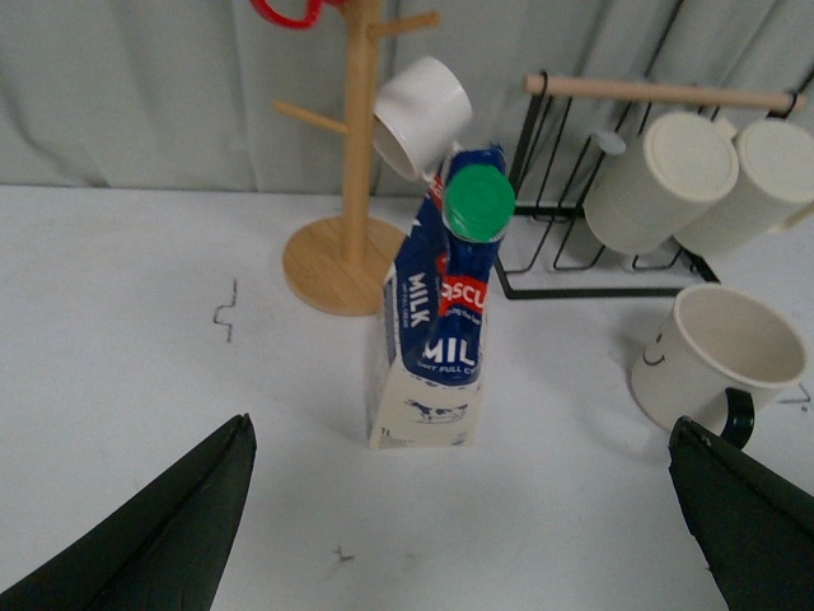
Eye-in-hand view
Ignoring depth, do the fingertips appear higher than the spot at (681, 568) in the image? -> yes
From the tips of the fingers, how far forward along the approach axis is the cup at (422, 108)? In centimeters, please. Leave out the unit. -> 31.7
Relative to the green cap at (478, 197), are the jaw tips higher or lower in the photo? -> lower
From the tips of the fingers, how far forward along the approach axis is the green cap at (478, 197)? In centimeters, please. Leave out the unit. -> 13.4
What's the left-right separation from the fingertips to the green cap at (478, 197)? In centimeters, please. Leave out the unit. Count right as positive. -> +2.2
